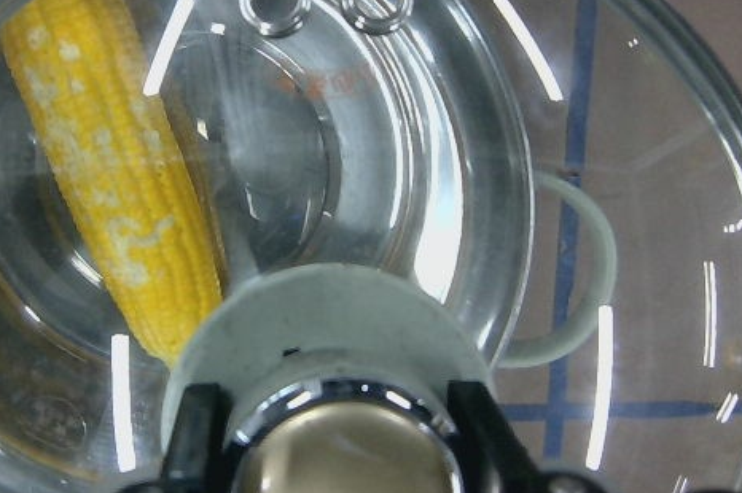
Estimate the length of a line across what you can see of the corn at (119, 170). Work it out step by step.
True size ≈ 4.5 cm
Edges: (62, 194), (178, 146)
Apparent size = √((178 − 62)² + (194 − 146)²) = 126 px
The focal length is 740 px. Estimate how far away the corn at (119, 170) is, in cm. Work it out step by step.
Distance from the camera = focal length × true size ÷ apparent size = 740 × 4.5 ÷ 126 = 26.4 cm
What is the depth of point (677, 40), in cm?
18.3
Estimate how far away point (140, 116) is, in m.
0.26
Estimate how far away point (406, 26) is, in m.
0.23
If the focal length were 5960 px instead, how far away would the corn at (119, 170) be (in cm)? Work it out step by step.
Distance from the camera = focal length × true size ÷ apparent size = 5960 × 4.5 ÷ 126 = 212.9 cm
